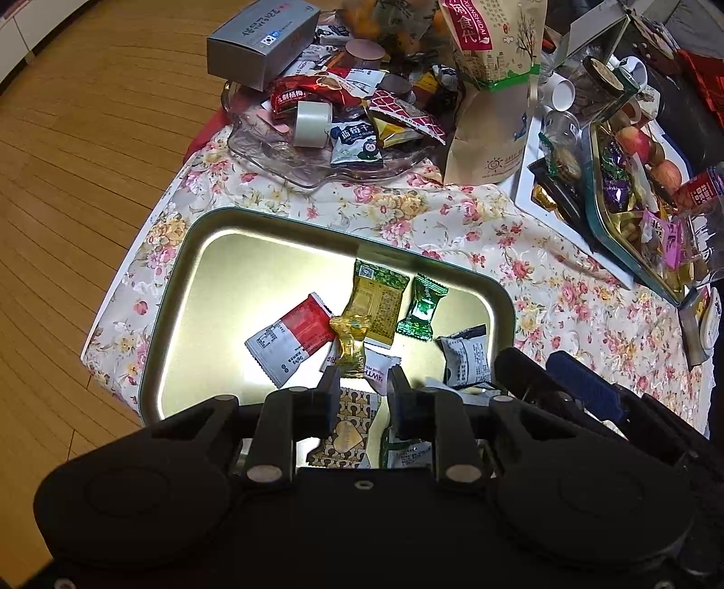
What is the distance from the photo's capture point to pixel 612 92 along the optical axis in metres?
0.34

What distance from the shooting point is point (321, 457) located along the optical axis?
24.9cm

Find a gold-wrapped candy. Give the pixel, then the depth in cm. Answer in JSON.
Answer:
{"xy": [350, 340], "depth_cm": 27.6}

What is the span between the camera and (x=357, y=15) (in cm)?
33.1

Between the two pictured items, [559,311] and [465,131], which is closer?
[465,131]

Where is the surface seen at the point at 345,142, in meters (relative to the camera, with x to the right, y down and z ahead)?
(-0.020, -0.152, 0.311)

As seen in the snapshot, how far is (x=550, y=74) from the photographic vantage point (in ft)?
1.01

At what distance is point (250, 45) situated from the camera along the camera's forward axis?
0.25 metres

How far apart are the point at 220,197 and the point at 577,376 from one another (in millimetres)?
317

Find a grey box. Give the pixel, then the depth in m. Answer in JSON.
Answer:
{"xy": [262, 41], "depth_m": 0.255}

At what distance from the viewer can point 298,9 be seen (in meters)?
0.28

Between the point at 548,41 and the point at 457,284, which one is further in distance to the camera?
the point at 548,41

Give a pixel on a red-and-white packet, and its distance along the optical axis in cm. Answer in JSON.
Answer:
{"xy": [294, 338], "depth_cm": 27.2}

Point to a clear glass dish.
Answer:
(271, 153)

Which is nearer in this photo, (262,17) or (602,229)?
(262,17)

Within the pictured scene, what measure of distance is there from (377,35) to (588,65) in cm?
32.5

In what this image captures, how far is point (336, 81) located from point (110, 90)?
87.4cm

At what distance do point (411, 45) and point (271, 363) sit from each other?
1.290 feet

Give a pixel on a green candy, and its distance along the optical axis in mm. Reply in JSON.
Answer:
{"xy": [420, 312], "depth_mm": 304}

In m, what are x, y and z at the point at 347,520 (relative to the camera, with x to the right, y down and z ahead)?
(-0.003, 0.039, 0.049)

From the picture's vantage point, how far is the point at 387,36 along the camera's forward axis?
0.34 m

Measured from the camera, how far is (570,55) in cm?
39.3

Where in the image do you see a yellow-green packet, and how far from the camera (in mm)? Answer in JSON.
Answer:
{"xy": [375, 303], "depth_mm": 294}
